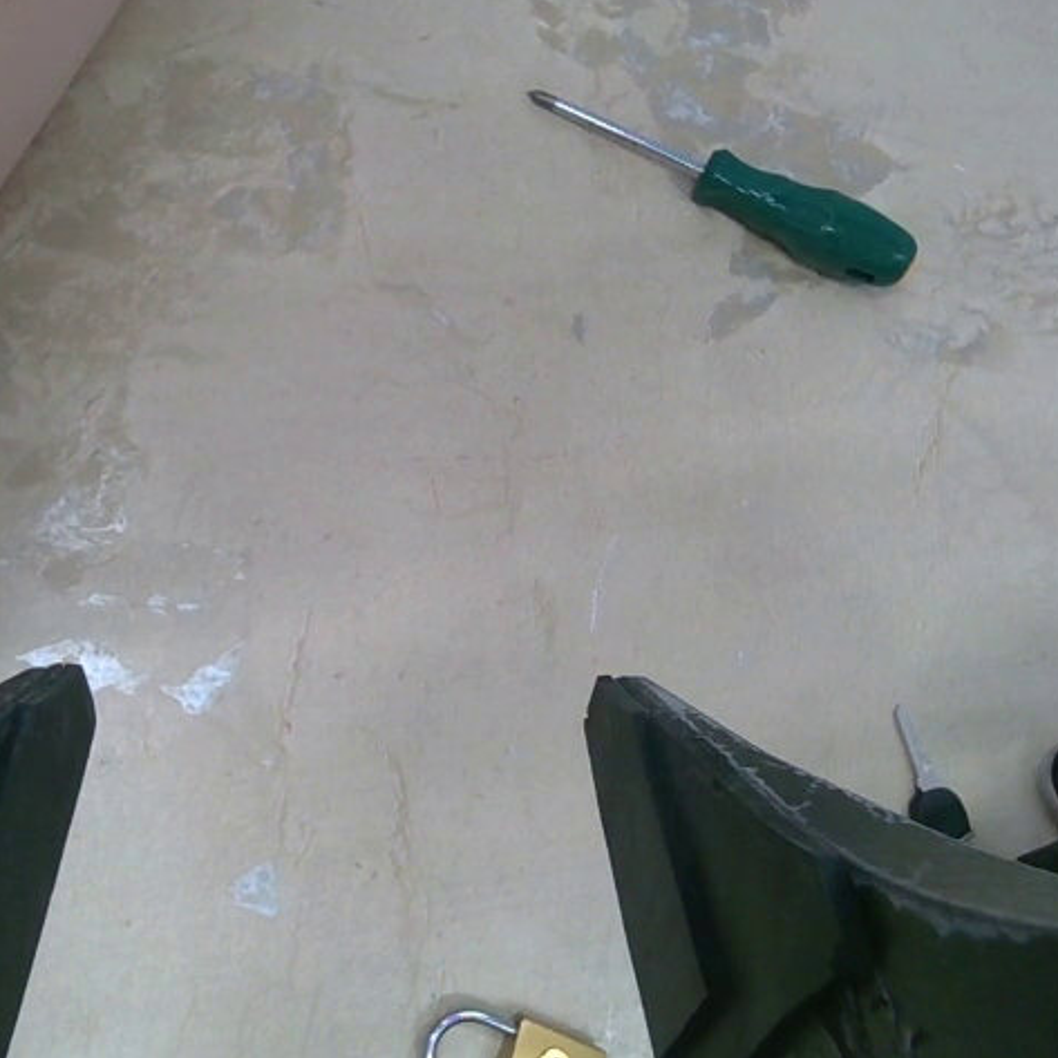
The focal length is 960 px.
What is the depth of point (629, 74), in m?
0.391
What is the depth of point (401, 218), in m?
0.369
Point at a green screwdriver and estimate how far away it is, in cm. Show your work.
Position in the image: (830, 233)
Opposite edges: (531, 100), (907, 267)
Apparent size = sqrt((907 - 531)^2 + (267 - 100)^2) = 411 px
Real size: about 15.9 cm
Distance = focal length * real size / apparent size = 960 * 15.9 / 411 = 37.1 cm
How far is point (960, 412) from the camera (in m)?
0.381
